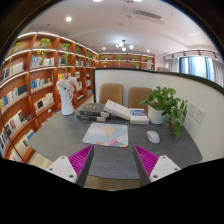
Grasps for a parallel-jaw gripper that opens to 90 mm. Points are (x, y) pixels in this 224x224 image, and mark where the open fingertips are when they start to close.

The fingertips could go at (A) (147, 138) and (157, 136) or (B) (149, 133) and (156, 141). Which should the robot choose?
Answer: A

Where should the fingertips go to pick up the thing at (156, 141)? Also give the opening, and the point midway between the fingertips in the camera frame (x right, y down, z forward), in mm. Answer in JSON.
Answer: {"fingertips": [[149, 142], [160, 138]], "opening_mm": 89, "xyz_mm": [246, 164, 442]}

